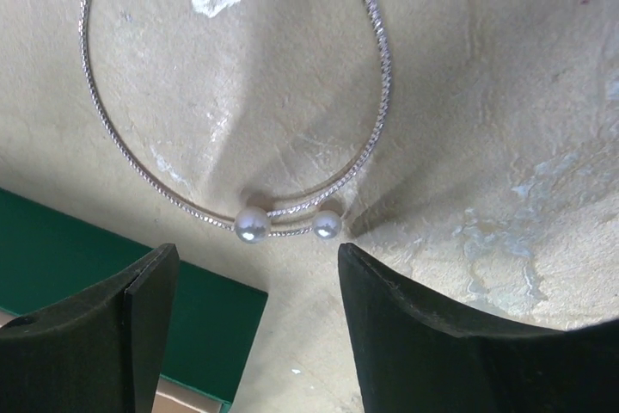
(1) If the camera pans steadily, which direction, right or left, makes the green jewelry box at (0, 255) drop out of view soonest?
Solution: Right
(2) To centre the green jewelry box at (0, 255) in view, should the wrist camera pan right or left?
Solution: Left
